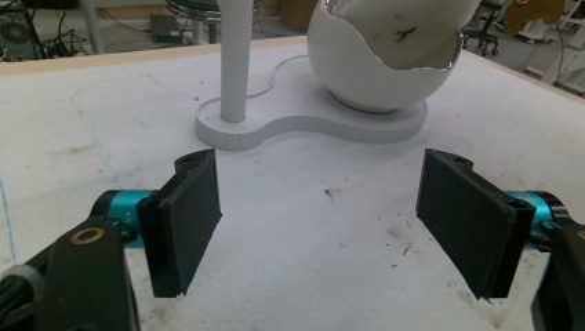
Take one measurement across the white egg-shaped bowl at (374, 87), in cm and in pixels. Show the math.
True size ≈ 12.1 cm
Edge pixels: (308, 46), (447, 79)
Apparent size = √((447 - 308)² + (79 - 46)²) = 143 px
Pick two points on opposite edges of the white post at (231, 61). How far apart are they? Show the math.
True size ≈ 1.9 cm
Edge pixels: (221, 61), (249, 61)
Apparent size = 249 - 221 = 28 px
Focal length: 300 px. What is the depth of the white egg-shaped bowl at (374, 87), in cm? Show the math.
Distance from the camera = focal length · true size / apparent size = 300 · 12.1 / 143 = 25.4 cm
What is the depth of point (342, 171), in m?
0.233
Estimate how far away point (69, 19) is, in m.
1.852
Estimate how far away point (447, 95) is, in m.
0.393
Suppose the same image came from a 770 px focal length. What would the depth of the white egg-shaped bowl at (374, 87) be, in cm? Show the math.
Distance from the camera = focal length · true size / apparent size = 770 · 12.1 / 143 = 65.2 cm
